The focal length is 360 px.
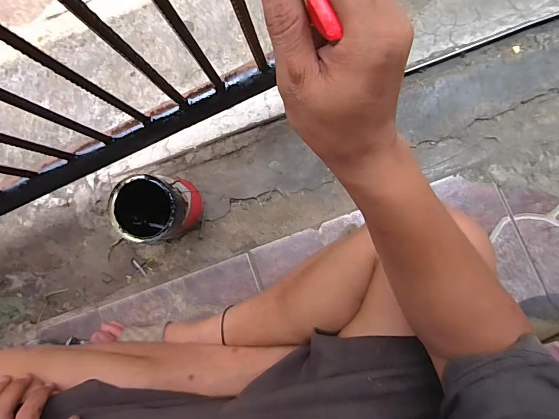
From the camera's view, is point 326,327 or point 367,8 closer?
point 367,8

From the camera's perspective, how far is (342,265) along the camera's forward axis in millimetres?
386

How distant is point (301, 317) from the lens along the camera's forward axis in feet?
1.353

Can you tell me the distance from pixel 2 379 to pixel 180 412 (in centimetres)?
18.7

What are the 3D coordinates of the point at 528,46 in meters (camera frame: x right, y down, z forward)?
(0.406, -0.267, 0.576)

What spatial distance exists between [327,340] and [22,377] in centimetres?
33.2

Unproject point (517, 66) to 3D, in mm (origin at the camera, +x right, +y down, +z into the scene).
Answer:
(391, -234, 578)

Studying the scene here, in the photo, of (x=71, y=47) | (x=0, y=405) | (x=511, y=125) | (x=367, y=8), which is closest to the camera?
(x=367, y=8)

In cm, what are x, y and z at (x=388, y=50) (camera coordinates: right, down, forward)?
(5.3, -7.7, 17.1)

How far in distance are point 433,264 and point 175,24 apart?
0.316 m

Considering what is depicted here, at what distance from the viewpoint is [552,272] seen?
20.16 inches

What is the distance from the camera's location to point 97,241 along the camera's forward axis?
668 mm

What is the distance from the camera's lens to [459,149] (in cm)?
58.3

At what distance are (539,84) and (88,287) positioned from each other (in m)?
0.867

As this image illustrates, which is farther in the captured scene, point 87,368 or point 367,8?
point 87,368

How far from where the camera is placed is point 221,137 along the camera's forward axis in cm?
62.4

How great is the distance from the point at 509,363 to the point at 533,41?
562 mm

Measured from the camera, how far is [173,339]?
1.692ft

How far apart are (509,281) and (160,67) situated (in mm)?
755

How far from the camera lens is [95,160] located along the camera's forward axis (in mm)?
528

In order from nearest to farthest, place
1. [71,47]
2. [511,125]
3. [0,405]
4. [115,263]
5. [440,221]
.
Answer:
1. [440,221]
2. [0,405]
3. [511,125]
4. [115,263]
5. [71,47]

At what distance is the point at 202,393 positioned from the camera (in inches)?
17.69

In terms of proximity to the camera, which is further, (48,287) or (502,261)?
(48,287)
